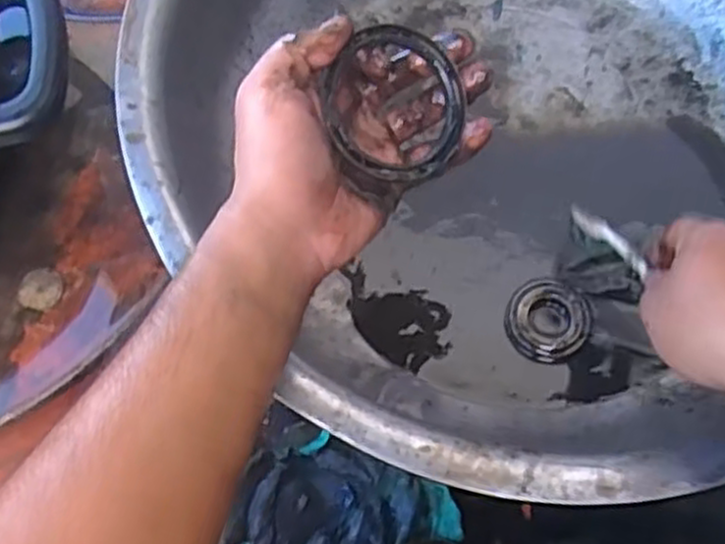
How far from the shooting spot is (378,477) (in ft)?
1.69

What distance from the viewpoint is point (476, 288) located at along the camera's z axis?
0.57 m

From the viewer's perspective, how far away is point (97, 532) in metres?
0.28

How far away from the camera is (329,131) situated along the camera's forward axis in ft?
1.24

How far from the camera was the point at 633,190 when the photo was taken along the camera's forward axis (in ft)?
1.94

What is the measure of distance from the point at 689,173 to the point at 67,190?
491mm

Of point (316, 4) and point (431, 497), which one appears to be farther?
point (316, 4)

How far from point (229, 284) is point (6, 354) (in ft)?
1.01

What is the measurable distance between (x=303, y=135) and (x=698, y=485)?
265 millimetres

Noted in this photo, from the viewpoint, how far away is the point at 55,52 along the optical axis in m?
0.54

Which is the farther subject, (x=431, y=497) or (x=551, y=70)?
(x=551, y=70)

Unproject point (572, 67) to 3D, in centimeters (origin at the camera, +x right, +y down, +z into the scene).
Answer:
(17.4, -17.0, 63.9)

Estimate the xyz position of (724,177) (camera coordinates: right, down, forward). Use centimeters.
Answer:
(27.6, -7.2, 58.8)

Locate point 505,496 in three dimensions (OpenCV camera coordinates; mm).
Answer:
(72, 113, 387)

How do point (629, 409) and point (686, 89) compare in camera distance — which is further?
point (686, 89)

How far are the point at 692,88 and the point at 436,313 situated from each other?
29.1 centimetres

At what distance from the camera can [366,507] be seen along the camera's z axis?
50.4 centimetres

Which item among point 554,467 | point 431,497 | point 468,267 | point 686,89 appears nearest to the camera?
point 554,467

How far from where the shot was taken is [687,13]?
0.64m

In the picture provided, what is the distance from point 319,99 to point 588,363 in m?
0.28

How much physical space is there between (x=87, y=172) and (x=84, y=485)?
0.40 metres

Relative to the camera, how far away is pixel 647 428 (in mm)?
487

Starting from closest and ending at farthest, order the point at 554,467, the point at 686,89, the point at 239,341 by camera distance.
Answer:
1. the point at 239,341
2. the point at 554,467
3. the point at 686,89
